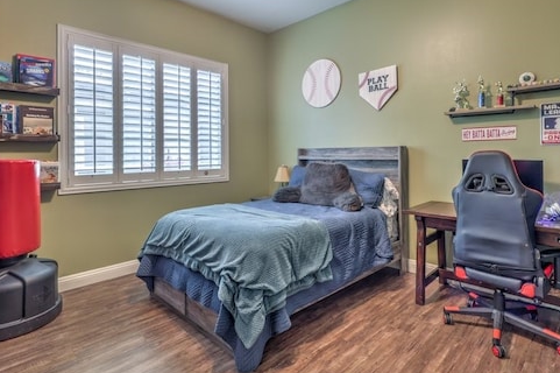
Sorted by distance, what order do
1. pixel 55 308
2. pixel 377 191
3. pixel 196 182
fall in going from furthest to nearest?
pixel 196 182 → pixel 377 191 → pixel 55 308

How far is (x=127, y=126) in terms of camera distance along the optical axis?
11.2ft

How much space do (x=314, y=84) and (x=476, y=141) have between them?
6.60 feet

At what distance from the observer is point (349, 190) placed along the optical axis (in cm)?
345

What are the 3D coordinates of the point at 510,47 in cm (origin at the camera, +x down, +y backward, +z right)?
(-116, -275, 192)

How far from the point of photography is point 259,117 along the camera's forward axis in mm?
4768

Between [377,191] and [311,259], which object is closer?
[311,259]

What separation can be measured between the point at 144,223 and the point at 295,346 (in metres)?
2.21

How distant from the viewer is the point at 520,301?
9.05 ft

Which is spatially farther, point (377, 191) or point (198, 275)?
point (377, 191)

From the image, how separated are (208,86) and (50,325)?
288 centimetres

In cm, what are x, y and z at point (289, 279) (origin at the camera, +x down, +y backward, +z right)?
(58, -216, 6)

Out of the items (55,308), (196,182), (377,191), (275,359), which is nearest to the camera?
(275,359)

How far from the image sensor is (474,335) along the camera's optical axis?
232cm

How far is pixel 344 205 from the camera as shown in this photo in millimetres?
3098

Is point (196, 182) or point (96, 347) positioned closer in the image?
point (96, 347)

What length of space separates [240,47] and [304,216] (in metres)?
2.78

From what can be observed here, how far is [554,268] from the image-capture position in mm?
2123

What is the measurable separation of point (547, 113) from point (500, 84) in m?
0.43

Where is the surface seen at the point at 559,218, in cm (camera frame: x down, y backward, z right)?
(21, -231, 191)

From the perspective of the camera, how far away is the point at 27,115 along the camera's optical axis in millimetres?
2788

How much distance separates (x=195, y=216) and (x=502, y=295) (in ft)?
7.39

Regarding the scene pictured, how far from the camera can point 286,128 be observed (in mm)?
4626
